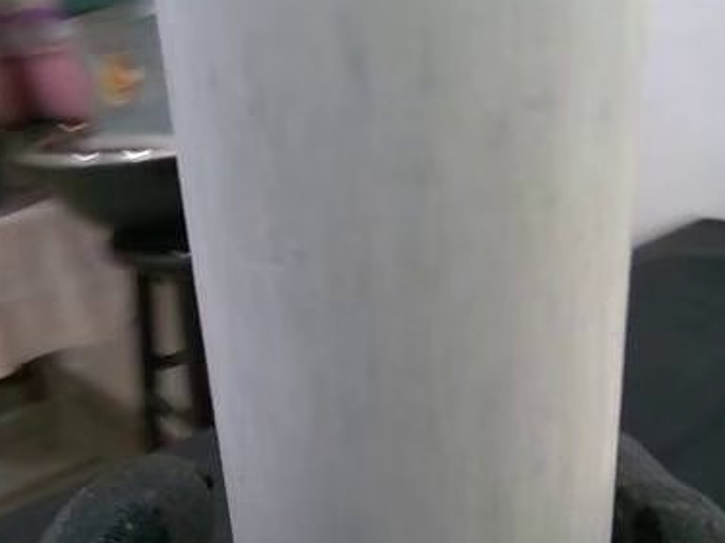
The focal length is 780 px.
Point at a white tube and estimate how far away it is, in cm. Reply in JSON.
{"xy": [405, 103], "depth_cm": 5.1}
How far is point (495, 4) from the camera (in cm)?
5.0
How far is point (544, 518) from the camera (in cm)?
6.1
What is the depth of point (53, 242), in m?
1.06
